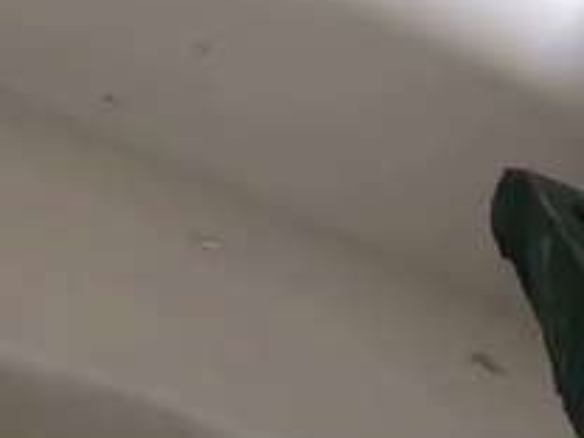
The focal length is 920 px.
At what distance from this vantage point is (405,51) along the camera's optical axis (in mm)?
274

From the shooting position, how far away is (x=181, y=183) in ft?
0.820

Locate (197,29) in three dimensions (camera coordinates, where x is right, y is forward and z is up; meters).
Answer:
(-0.027, 0.258, 0.053)

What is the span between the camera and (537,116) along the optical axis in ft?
0.947

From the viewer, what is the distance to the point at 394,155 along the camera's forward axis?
0.283 m

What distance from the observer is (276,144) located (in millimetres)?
275

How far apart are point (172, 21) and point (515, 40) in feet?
0.321

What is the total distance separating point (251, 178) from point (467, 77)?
2.67 inches

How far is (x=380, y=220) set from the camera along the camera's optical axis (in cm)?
28.9

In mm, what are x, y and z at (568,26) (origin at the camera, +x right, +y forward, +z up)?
(75, 281, 54)

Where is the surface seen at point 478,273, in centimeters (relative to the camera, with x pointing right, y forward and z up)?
(5.4, 29.6, -1.6)

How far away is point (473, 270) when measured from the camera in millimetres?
296

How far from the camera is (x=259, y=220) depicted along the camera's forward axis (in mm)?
254

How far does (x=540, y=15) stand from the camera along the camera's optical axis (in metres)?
0.278
